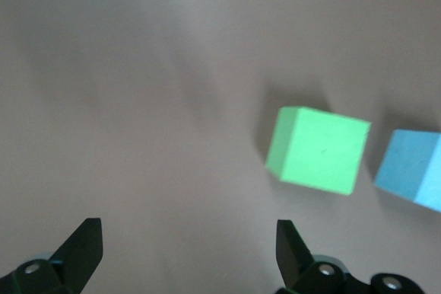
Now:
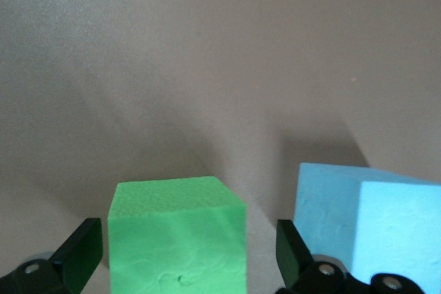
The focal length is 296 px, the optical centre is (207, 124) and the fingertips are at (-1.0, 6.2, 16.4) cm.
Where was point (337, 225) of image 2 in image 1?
[416, 161]
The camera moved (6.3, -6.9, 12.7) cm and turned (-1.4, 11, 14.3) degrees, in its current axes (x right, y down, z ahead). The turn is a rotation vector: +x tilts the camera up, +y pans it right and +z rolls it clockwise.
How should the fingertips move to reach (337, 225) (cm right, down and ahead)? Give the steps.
Same point in image 1: (416, 161)
Lens distortion: small
With the camera's turn undone = (416, 161) rotated by (1.4, -11, -14.3) degrees = (342, 110)
Disparity in y = 110 - 225 = -115 px
Pixels from centre = 110 - 124 = -14 px
Depth = (focal length * move down - pixels from centre * move ahead) / disparity = (296 * (-6.9) - (-14) * 12.7) / (-115) = (-2042.4 - (-177.8)) / (-115) = -1864.6 / (-115) = 16.2 cm
Right of the camera = (x - centre x) * depth / focal length = (337 - 207) * 16.2 / 296 = 7.1 cm
Down from the camera = (y - centre y) * depth / focal length = (225 - 124) * 16.2 / 296 = 5.5 cm
From the fingertips = (right, down, depth) - fingertips = (7.1, 5.5, 16.2) - (-1.0, 6.2, 16.4) = (8.1, -0.7, -0.2) cm
Between the fingers? no
